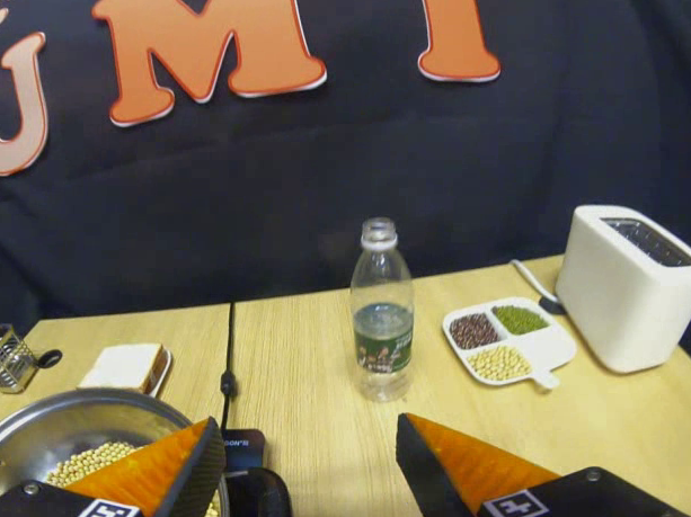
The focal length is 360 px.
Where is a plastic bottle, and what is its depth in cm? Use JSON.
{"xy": [382, 294], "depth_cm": 29.9}
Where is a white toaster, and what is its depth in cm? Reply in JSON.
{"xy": [608, 274], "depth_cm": 30.8}
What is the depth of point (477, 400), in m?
0.34
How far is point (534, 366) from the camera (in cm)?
34.5
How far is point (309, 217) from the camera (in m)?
0.60
